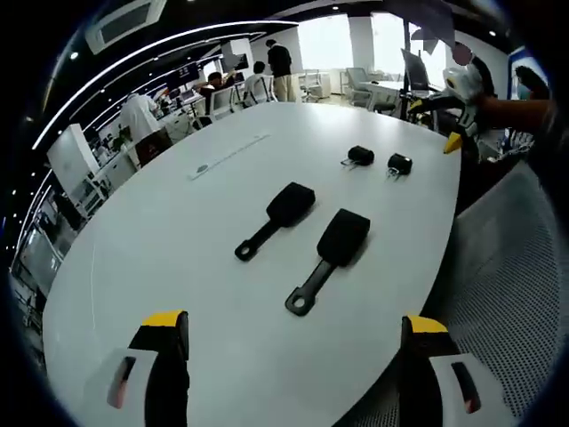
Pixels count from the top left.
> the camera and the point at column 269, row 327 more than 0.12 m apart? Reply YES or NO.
YES
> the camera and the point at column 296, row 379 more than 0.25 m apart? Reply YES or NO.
NO
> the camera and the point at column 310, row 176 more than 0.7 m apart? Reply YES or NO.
NO
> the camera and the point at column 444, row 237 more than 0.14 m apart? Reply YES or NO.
YES
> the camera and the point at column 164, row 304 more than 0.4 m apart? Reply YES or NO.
NO
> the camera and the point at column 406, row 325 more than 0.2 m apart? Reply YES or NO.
NO
